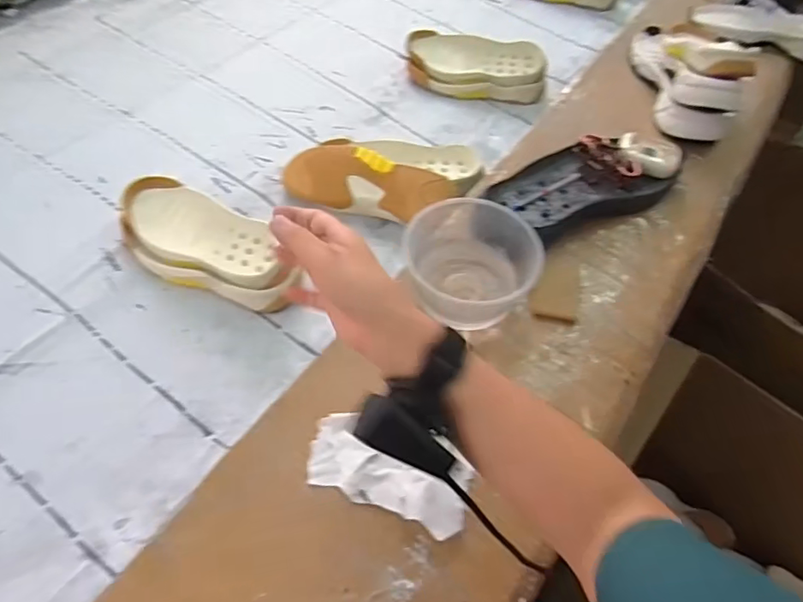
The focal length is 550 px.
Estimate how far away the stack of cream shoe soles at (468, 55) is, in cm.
87.3
